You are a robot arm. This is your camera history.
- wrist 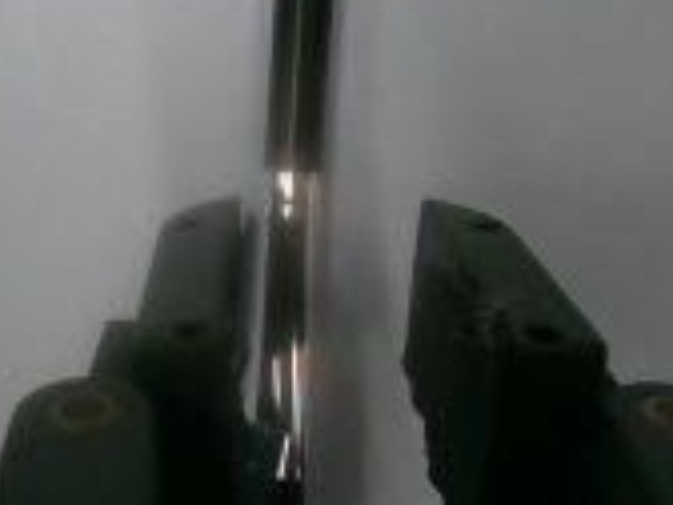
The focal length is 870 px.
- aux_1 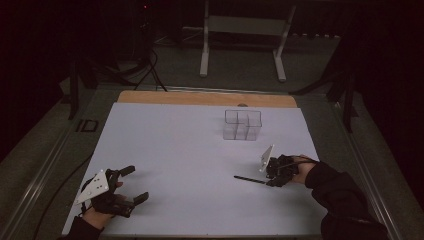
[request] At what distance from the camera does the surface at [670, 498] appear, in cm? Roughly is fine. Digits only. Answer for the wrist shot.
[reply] 6
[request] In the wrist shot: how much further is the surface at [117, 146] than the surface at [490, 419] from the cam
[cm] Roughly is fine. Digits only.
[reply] 4
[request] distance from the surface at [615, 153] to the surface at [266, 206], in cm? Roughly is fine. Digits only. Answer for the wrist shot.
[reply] 5
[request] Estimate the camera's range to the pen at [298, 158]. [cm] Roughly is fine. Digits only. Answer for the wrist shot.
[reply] 12
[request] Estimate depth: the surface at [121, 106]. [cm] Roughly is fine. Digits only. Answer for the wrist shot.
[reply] 11
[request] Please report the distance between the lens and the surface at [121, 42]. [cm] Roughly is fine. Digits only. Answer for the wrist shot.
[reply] 11
